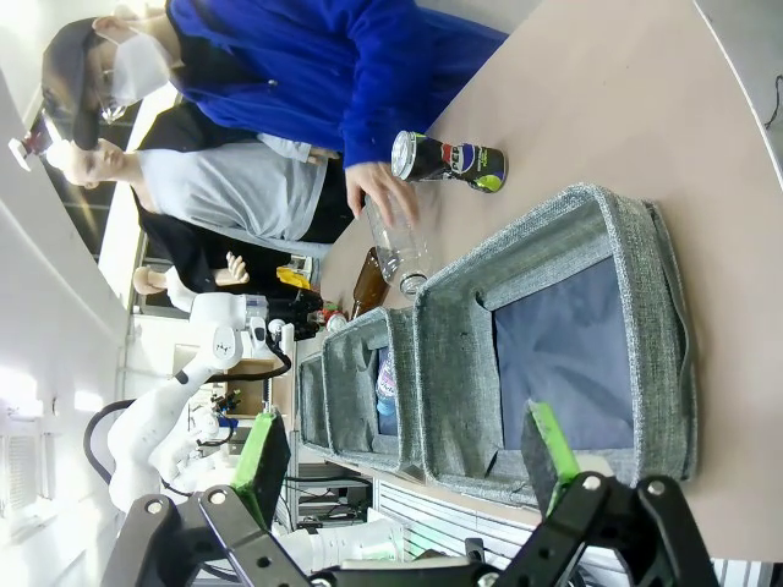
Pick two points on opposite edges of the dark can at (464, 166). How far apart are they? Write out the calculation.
Actual size ~ 13.9 cm
Opposite edges: (391, 152), (505, 175)
Size in the image = sqrt((505 - 391)**2 + (175 - 152)**2) = 116 px
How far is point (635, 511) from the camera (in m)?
0.087
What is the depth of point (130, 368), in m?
5.146
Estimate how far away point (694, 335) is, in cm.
27.2
